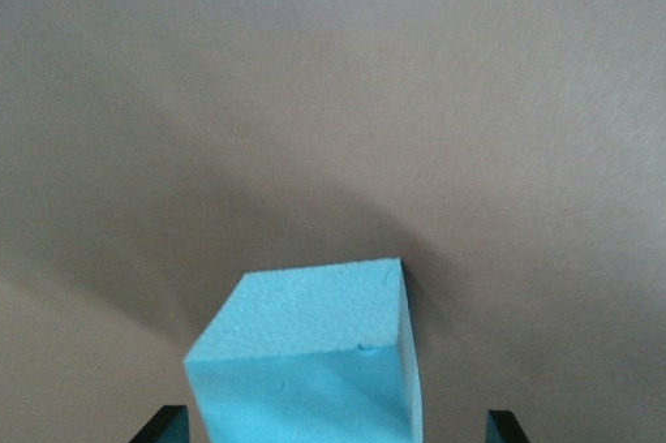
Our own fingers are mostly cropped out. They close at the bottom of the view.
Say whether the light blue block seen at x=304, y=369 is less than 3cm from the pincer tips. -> nope
